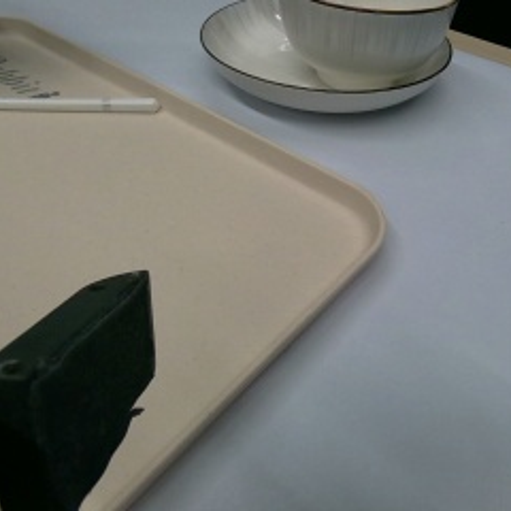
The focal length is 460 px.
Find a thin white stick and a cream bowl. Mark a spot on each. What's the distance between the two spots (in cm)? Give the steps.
Thin white stick: at (133, 105), depth ≈ 29.5 cm
Cream bowl: at (365, 41), depth ≈ 27.4 cm
Difference in the image plane ≈ 14.9 cm
Depth difference = 29.5 - 27.4 = 2.1 cm
Straight-line distance = √(difference in the image plane² + depth difference²) = √(14.9² + 2.1²) = 15.0 cm
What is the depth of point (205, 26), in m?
0.328
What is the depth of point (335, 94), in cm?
28.0
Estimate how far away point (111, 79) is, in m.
0.320
